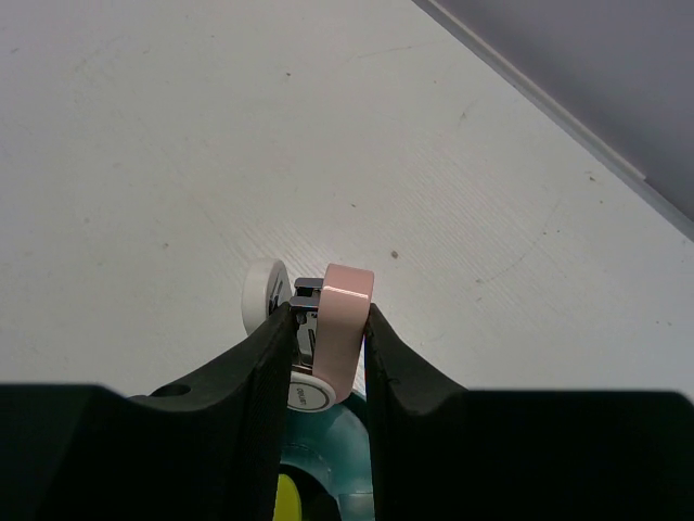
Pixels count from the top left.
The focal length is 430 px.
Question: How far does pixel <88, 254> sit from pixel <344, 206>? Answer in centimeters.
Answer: 21 cm

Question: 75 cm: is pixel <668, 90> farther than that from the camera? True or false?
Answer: false

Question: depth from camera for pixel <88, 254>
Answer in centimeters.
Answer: 34 cm

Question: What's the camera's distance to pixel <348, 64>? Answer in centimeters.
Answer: 42 cm

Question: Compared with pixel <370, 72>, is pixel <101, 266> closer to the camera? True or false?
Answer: true

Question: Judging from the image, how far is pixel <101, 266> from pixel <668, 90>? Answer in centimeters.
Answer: 49 cm

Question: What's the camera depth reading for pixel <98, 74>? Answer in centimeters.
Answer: 40 cm

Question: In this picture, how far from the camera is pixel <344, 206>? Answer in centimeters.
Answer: 37 cm

